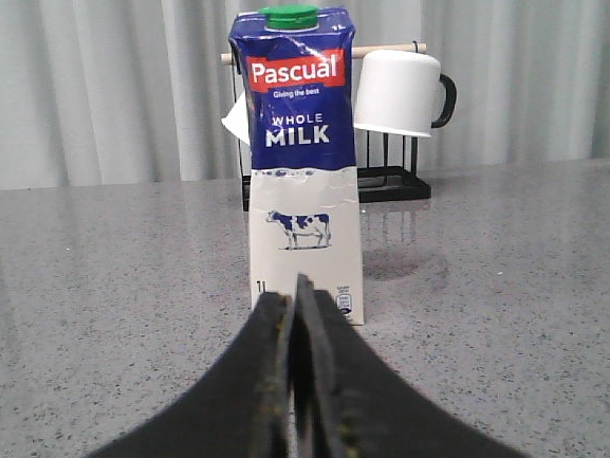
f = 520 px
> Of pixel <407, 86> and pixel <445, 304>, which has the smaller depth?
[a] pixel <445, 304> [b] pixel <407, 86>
a
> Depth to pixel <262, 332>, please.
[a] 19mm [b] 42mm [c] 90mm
c
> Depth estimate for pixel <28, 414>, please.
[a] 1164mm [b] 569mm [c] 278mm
c
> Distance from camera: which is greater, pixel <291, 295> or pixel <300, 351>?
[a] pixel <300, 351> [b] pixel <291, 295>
b
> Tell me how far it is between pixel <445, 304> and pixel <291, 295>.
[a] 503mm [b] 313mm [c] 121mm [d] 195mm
c
